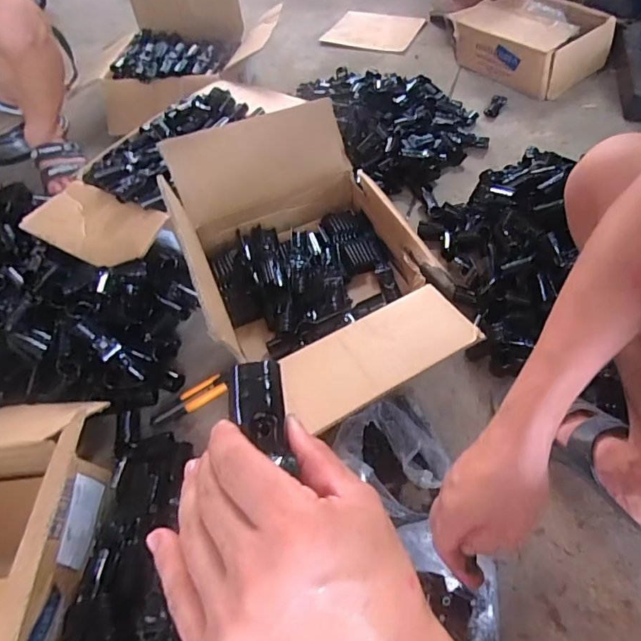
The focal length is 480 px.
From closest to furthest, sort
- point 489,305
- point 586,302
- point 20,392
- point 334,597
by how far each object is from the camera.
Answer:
point 334,597 < point 586,302 < point 489,305 < point 20,392

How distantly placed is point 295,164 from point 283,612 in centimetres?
74.3

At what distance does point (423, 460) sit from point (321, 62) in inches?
52.10

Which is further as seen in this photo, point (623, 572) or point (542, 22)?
point (542, 22)

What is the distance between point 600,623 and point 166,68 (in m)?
1.457

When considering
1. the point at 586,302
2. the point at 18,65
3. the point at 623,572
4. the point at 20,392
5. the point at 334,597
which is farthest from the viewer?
the point at 18,65

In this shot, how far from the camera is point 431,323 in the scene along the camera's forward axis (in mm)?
684

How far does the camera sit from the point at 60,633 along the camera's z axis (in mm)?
650

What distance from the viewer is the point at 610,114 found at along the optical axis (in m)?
1.094

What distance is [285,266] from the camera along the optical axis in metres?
0.843

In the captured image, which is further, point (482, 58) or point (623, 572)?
point (482, 58)

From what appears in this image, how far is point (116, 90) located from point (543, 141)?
1.130m

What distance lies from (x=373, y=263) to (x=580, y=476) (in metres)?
0.459

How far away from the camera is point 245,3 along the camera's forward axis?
1.952 metres

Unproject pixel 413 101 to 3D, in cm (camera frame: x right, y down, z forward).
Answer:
(23.7, -55.9, 114.4)

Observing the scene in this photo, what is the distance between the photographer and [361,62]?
148.3 cm

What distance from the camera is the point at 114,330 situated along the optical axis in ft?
2.817

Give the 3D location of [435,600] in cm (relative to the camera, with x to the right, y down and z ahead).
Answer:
(14.0, 32.3, 59.6)

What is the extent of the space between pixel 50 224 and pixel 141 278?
249 millimetres

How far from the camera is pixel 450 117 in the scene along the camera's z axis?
1129 millimetres

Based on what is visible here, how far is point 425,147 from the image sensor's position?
1.040 metres

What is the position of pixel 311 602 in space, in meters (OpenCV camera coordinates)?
(-0.001, 0.114, 0.218)

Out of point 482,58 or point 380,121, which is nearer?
point 380,121
